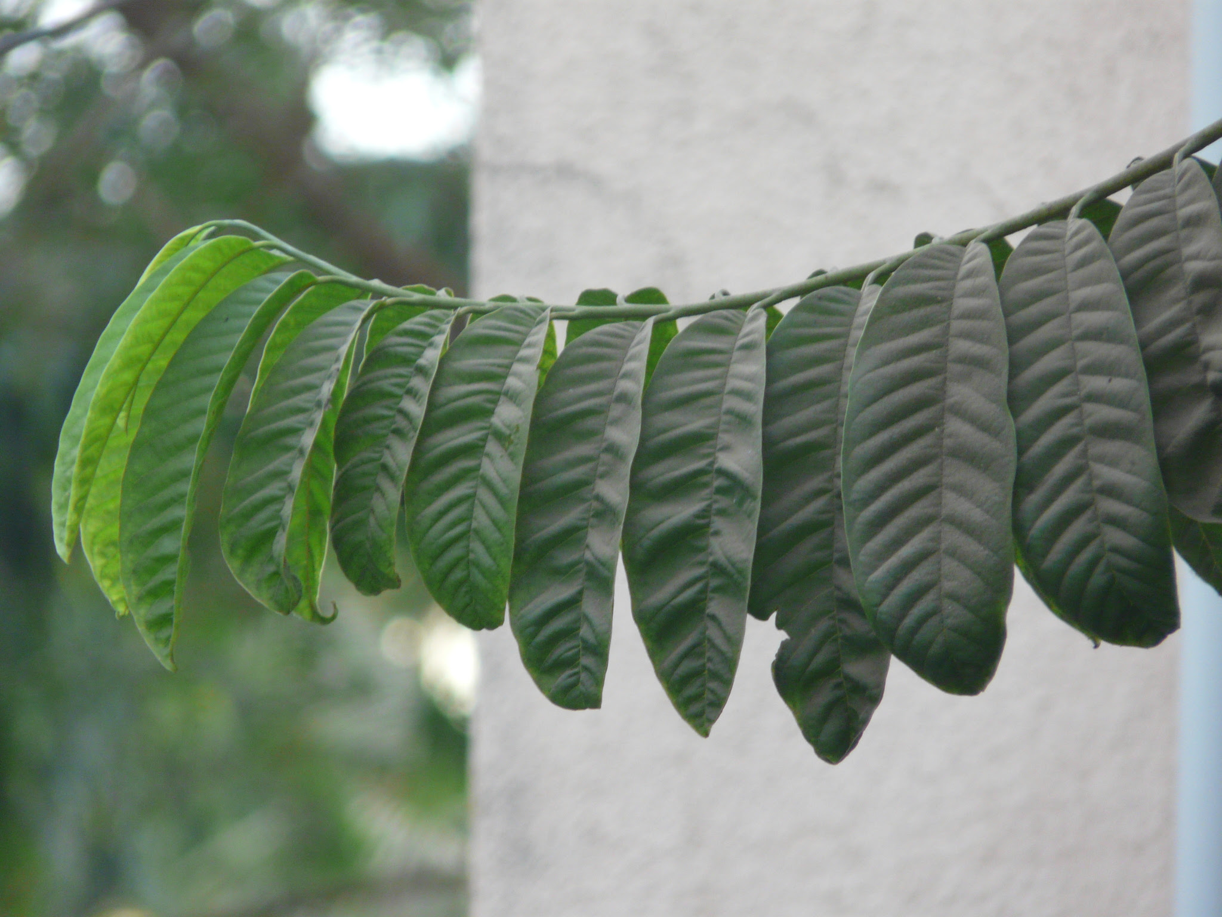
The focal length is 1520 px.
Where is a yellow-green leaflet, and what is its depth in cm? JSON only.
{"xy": [186, 451], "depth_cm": 45.9}
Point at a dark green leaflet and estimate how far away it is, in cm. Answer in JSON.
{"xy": [815, 528], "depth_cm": 41.9}
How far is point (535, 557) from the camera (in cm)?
43.6
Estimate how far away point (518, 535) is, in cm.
44.1
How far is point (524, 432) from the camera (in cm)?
43.6
